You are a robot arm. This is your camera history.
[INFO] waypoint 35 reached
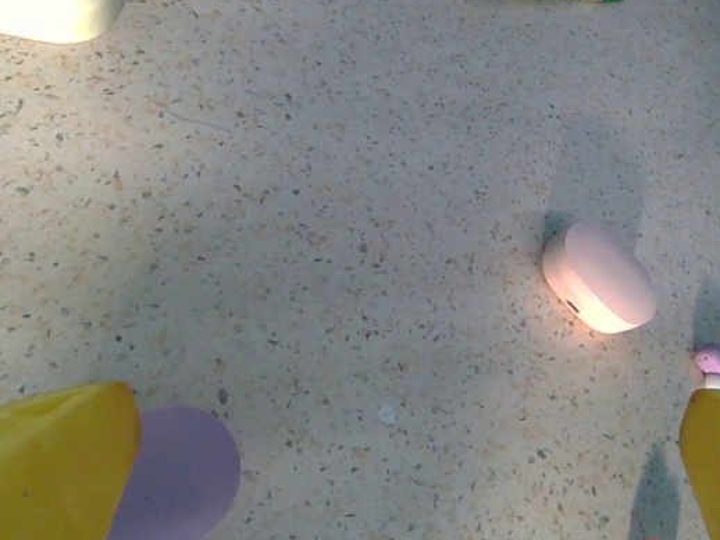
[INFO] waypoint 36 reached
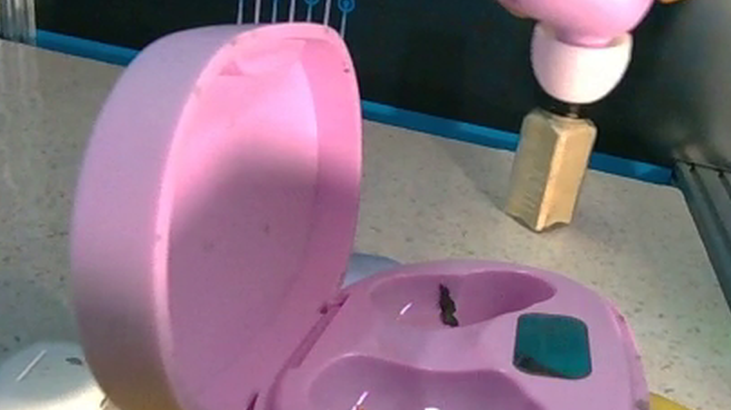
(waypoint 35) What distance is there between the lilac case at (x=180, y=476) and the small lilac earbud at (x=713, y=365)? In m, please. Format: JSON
{"answer_m": 0.262}
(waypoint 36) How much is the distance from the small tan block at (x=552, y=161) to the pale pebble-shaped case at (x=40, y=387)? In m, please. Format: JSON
{"answer_m": 0.339}
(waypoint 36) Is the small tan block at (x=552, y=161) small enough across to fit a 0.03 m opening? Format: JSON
{"answer": false}
